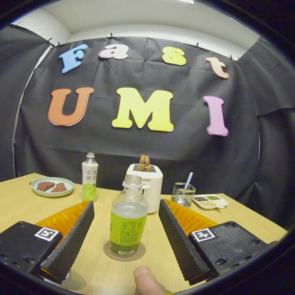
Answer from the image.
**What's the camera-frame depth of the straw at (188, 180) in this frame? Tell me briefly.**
Looks like 52.7 cm.

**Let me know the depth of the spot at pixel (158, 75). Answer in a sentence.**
That's 72.7 cm.

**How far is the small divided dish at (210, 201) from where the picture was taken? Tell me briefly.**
Roughly 48.2 cm from the viewpoint.

